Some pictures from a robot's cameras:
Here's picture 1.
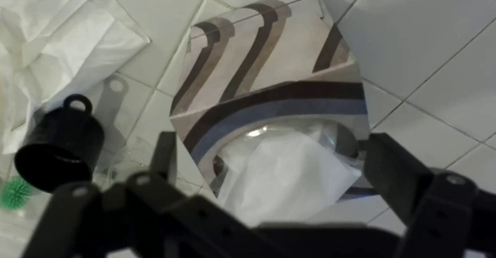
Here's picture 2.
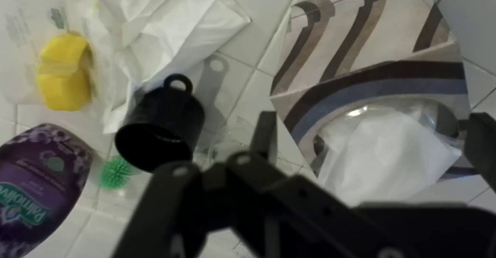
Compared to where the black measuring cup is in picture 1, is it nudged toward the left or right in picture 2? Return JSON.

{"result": "right"}

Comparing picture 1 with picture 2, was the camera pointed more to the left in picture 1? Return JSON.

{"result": "no"}

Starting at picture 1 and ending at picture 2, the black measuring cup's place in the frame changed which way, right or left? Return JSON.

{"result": "right"}

